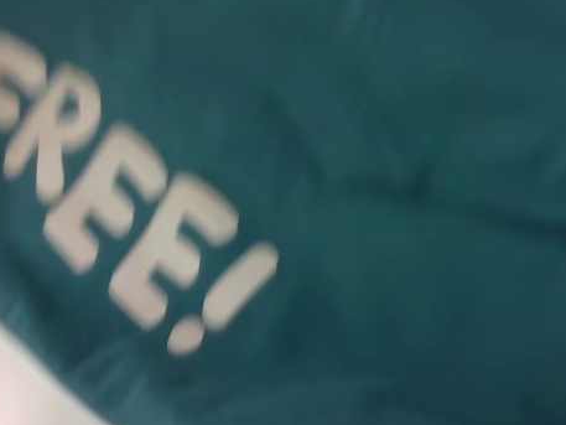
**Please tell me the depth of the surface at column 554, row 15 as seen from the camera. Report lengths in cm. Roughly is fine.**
26 cm

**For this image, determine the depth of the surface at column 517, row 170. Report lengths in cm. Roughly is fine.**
25 cm

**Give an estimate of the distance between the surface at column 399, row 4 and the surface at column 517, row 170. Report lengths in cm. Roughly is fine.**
8 cm

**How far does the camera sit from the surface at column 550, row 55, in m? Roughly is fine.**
0.26 m

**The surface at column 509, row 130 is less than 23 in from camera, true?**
yes

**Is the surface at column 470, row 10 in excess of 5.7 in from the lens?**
yes

